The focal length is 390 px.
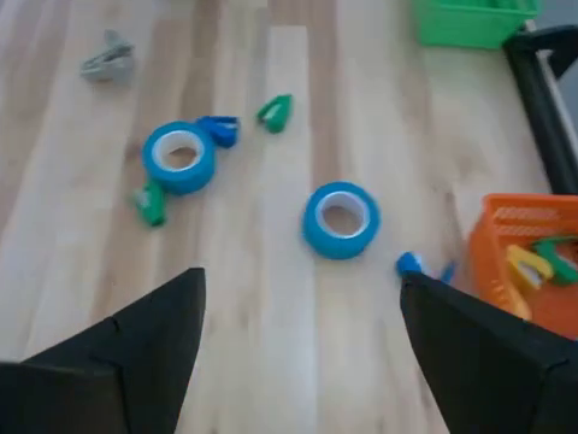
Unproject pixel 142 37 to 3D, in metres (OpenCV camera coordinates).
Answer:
(-0.163, -0.199, 0.425)

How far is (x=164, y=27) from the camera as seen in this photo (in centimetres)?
43.5

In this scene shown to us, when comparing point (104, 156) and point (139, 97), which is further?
point (139, 97)

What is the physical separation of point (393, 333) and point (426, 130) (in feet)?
0.68

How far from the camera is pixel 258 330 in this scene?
0.988ft

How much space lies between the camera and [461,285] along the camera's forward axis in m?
0.33

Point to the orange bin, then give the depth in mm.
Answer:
(559, 311), 325 mm

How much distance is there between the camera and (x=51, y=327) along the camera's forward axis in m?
0.29

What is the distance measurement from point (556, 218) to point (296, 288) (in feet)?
0.71

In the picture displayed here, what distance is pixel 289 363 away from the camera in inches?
11.52

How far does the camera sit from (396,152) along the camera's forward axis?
38.4 centimetres

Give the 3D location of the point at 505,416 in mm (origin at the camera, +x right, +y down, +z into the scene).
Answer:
(37, 34, 69)

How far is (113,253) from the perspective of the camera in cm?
31.7

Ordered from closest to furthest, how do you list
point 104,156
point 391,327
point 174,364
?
point 174,364 → point 391,327 → point 104,156

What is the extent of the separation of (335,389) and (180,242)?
0.553ft

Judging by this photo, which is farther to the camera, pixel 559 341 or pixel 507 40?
pixel 507 40

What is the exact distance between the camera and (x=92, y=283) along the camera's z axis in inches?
11.99

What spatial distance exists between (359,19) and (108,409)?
0.49 meters
